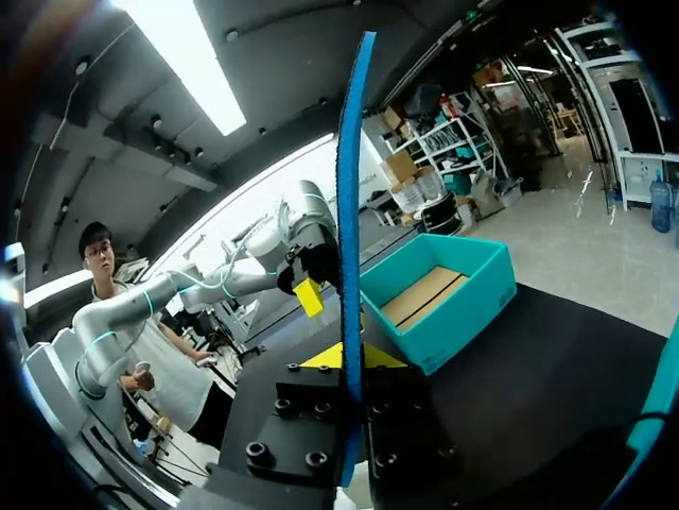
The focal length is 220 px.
Is distance camera to the insole at x=350, y=191 smaller than 0.67 feet? Write 1 for yes and 0 for no.
1

Between the point at x=288, y=171 and the insole at x=350, y=191, how far is it in feet?
Around 16.2 feet.

the depth at the point at x=485, y=310 in feet?
I'd estimate 1.3 feet.

Let me know the depth of the point at x=492, y=130. Measure in feet.
I'd say 8.4 feet.

how far is it the point at x=278, y=146 to the point at x=492, y=130
Measure in feet.
Roughly 13.9 feet in a straight line.

Which sits further from the lens, the point at x=288, y=171 or the point at x=491, y=211?
The more distant is the point at x=288, y=171.

Is the distance from the camera to the point at x=278, y=146 greater than the distance to the point at x=428, y=175? Write 1 for yes and 0 for no.
1

